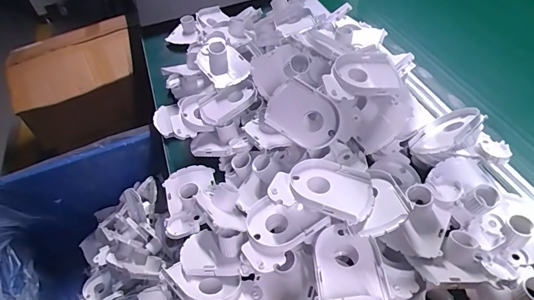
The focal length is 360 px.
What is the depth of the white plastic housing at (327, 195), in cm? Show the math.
Endpoints: (290, 177), (373, 202)
True size ≈ 9.0 cm
Size in pixels = √((373 - 290)² + (202 - 177)²) = 87 px
Depth = focal length × true size / size in pixels = 360 × 9.0 / 87 = 37.2 cm
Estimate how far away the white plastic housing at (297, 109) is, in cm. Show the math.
Endpoints: (271, 96), (335, 138)
True size ≈ 9.1 cm
Size in pixels = √((335 - 271)² + (138 - 96)²) = 77 px
Depth = focal length × true size / size in pixels = 360 × 9.1 / 77 = 42.5 cm
